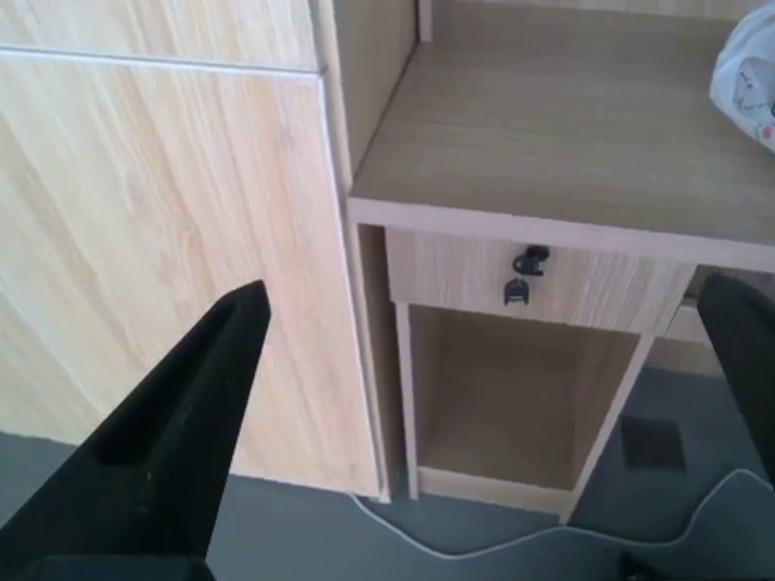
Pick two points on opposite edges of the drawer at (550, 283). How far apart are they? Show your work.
Actual span ≈ 29.0 cm
Opposite edges: (387, 263), (679, 299)
Span in pixels = √((679 - 387)² + (299 - 263)²) = 294 px
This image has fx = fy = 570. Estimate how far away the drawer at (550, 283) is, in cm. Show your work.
Distance = focal length × actual span / span in pixels = 570 × 29.0 / 294 = 56.2 cm
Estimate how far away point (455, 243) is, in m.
0.536
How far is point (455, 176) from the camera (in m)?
0.523
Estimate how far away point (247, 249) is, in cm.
57.0
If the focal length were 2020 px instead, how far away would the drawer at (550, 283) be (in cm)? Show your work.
Distance = focal length × actual span / span in pixels = 2020 × 29.0 / 294 = 199.3 cm
